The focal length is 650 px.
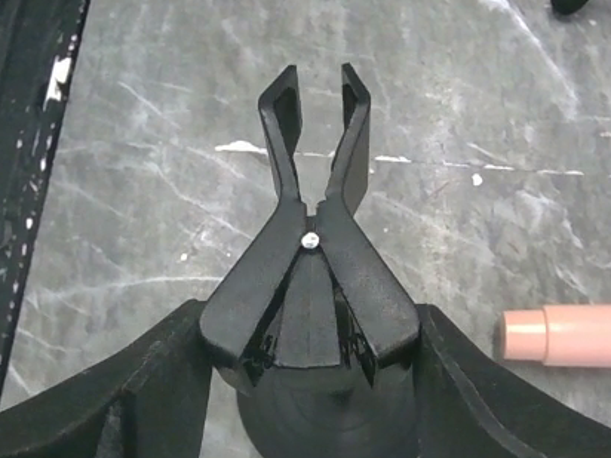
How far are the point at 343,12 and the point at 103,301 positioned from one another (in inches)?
9.05

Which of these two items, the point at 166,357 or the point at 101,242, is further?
the point at 101,242

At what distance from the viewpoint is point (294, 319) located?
134 millimetres

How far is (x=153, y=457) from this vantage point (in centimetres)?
9.7

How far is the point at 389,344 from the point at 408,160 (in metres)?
0.26

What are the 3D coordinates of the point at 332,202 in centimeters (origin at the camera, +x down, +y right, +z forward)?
(-0.6, 0.6, 14.7)

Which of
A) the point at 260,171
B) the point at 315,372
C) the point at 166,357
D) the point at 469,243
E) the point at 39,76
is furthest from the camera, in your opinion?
the point at 39,76

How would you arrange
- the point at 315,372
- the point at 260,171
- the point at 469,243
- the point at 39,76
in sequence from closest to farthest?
1. the point at 315,372
2. the point at 469,243
3. the point at 260,171
4. the point at 39,76

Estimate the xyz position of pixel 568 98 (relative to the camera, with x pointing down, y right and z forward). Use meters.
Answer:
(-0.078, 0.158, 0.379)

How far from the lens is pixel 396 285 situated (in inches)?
5.30

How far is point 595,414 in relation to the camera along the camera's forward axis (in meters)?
0.33

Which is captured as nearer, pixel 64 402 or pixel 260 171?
pixel 64 402

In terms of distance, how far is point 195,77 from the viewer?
407mm

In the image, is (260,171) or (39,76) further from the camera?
(39,76)

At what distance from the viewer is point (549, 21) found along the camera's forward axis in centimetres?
39.4

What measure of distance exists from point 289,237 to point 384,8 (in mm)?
307

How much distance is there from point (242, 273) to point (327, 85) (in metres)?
0.28

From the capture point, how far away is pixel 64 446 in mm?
70

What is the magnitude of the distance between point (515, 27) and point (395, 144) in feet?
0.36

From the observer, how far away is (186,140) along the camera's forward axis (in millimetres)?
395

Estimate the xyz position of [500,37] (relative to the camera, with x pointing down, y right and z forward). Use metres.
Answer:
(-0.118, 0.121, 0.394)

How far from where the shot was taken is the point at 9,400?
14.18 inches

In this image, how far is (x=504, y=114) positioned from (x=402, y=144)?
2.52 inches
